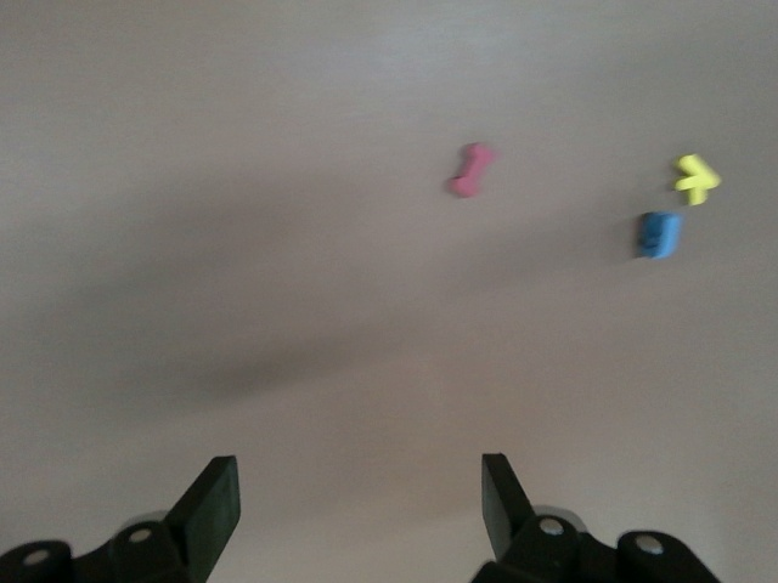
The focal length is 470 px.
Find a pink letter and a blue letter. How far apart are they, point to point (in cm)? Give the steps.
Pink letter: at (472, 169), depth ≈ 30.4 cm
Blue letter: at (660, 233), depth ≈ 33.1 cm
Gap in the image plane ≈ 14.4 cm
Depth gap = 33.1 - 30.4 = 2.7 cm
Total distance = √(gap in the image plane² + depth gap²) = √(14.4² + 2.7²) = 14.7 cm
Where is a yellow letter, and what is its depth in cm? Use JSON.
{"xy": [697, 180], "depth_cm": 32.9}
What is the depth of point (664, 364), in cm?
38.1
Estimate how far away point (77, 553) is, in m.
0.352
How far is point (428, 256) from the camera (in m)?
0.321
